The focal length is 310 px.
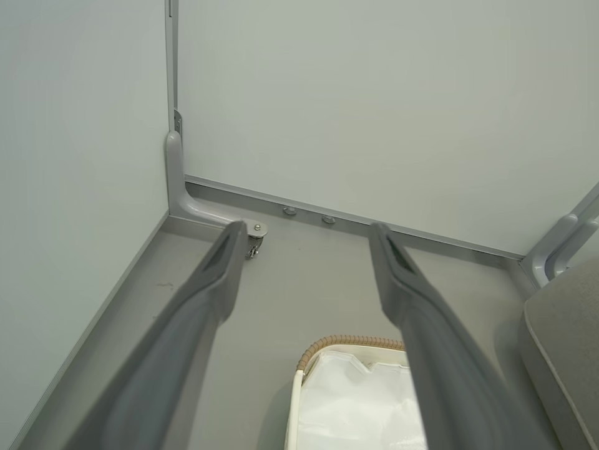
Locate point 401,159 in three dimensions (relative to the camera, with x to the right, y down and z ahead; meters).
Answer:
(0.229, -0.147, 0.667)

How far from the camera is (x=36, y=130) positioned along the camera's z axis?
0.831 ft

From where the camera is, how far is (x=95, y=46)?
295 millimetres

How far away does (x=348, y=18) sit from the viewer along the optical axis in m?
0.500

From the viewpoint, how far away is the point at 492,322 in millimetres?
723

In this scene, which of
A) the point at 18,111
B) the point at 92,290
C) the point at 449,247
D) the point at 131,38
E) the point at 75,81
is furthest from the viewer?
the point at 449,247

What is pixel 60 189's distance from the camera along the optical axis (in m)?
0.304

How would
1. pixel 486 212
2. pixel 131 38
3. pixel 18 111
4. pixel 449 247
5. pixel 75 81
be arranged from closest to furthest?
pixel 18 111 → pixel 75 81 → pixel 131 38 → pixel 486 212 → pixel 449 247

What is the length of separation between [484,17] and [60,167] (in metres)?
0.653

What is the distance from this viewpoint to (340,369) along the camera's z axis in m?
0.443

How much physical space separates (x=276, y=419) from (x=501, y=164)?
2.219 ft

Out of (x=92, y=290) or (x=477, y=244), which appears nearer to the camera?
(x=92, y=290)

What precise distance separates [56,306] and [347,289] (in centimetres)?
53.0

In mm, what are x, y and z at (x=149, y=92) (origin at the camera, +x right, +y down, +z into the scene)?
(-216, -192, 426)

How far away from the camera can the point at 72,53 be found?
26.7 centimetres

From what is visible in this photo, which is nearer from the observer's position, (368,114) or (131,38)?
(131,38)

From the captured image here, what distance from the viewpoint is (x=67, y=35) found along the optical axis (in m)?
0.255

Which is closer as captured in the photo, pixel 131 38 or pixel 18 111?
pixel 18 111

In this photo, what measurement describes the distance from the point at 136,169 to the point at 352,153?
429mm

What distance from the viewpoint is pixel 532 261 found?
0.798 m

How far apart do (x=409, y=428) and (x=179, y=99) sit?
71.2 cm

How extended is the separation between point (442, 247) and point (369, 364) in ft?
1.870

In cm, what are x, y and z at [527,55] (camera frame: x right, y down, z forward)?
(41.1, -30.4, 51.6)
